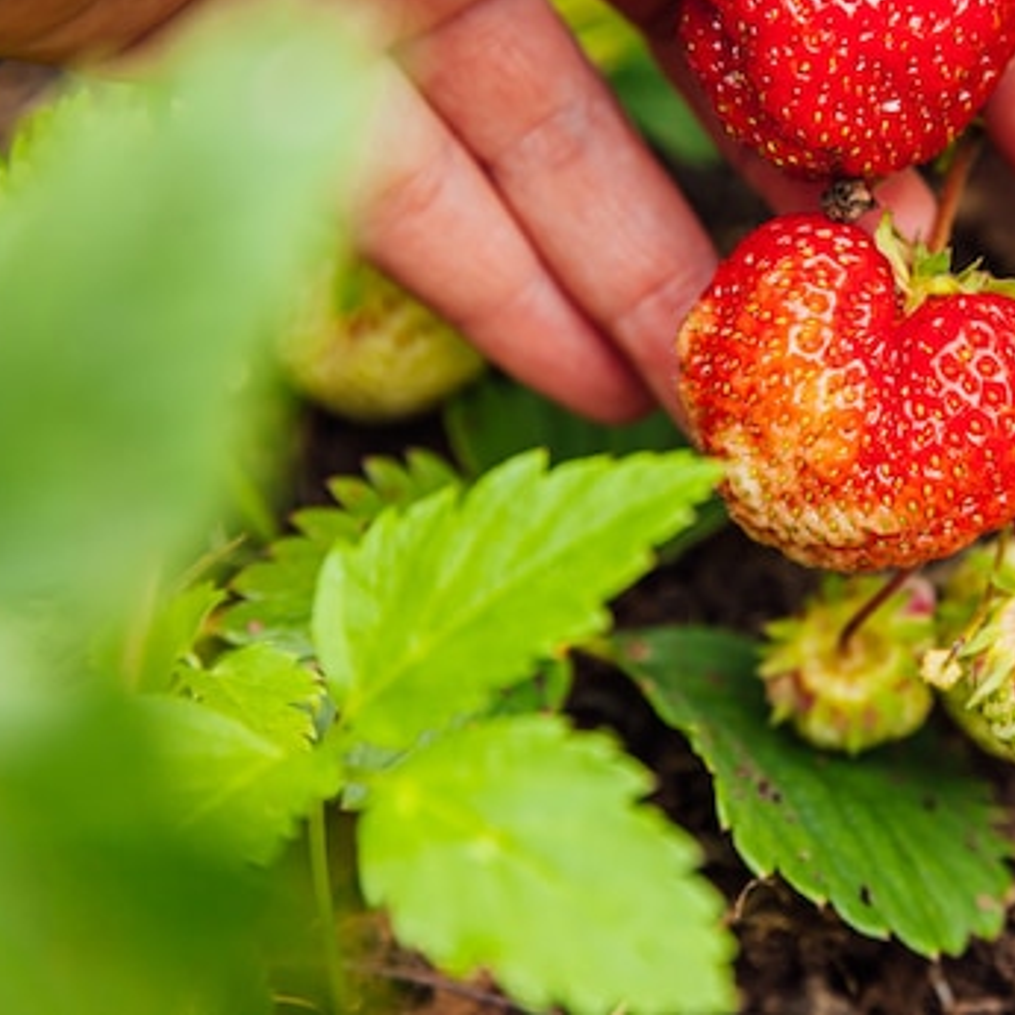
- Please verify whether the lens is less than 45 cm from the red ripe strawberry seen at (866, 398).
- Yes.
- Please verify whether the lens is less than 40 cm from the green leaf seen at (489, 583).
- Yes.
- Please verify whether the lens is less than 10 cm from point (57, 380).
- No.
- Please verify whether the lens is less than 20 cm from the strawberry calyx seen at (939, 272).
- No.
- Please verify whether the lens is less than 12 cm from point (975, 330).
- No.
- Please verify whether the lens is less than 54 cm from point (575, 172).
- Yes.
